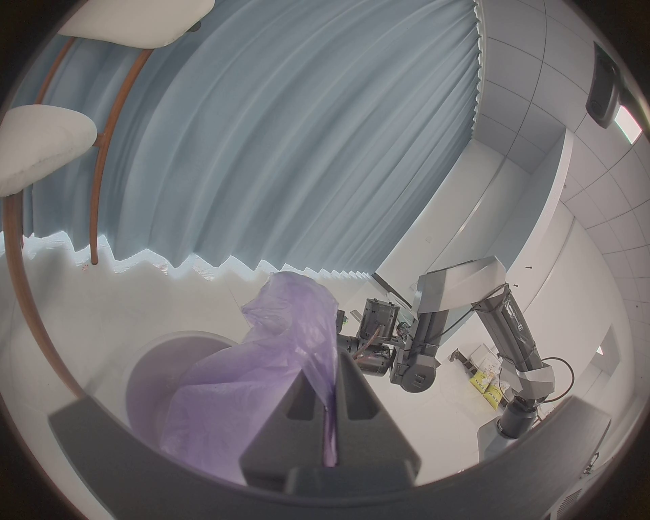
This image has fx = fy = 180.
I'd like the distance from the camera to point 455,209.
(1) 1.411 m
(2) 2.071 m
(2) 2.071 m
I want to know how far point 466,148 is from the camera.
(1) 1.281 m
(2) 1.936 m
(2) 1.936 m
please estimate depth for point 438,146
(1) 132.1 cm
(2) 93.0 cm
(1) 132.1 cm
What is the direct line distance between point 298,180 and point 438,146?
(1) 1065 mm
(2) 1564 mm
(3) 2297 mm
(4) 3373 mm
(2) 1564 mm
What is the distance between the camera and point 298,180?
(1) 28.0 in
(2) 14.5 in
(1) 28.0 in
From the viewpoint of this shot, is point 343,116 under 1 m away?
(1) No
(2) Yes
(2) Yes
